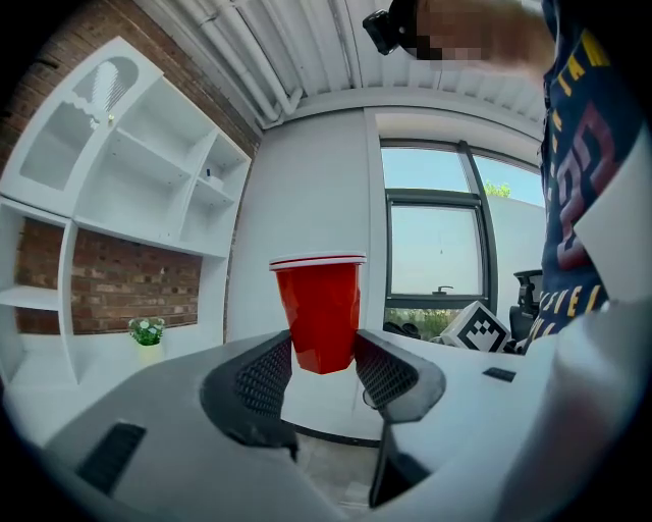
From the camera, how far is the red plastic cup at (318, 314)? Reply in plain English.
Its depth is about 9.7 centimetres.
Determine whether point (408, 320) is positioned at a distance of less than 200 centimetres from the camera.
Yep
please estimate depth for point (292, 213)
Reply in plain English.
Approximately 105.6 centimetres.
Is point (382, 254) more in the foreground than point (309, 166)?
Yep
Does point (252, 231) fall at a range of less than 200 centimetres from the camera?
Yep
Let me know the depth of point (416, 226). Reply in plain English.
Approximately 109.4 centimetres.
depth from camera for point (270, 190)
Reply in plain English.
I'd estimate 114.7 centimetres.
